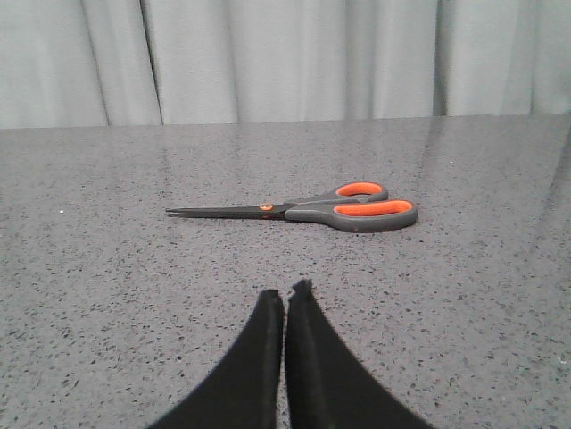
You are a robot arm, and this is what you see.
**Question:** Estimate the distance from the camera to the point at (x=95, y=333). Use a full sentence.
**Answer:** The estimated depth of the point at (x=95, y=333) from the camera is 23.6cm.

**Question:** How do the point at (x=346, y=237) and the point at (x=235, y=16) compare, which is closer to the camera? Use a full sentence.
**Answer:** Between the point at (x=346, y=237) and the point at (x=235, y=16), the lens is nearest to the point at (x=346, y=237).

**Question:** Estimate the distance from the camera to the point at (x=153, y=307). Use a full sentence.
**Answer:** The photo places the point at (x=153, y=307) at a depth of 25.5cm.

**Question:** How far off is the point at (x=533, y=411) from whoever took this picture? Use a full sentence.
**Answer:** In camera coordinates, the point at (x=533, y=411) has a depth of 19.1cm.

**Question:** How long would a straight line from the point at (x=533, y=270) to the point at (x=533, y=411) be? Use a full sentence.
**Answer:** The point at (x=533, y=411) lies at a distance from the point at (x=533, y=270) of about 12.1cm.

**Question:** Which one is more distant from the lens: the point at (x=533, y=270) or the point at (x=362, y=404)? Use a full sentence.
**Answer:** As for the point at (x=533, y=270) and the point at (x=362, y=404), the farther away is the point at (x=533, y=270).

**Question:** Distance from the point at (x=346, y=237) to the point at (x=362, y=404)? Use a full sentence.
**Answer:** The actual distance between the point at (x=362, y=404) and the point at (x=346, y=237) is close to 26.4cm.

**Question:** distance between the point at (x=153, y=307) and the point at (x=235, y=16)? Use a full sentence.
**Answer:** The direct distance between the point at (x=153, y=307) and the point at (x=235, y=16) works out to 45.8cm.

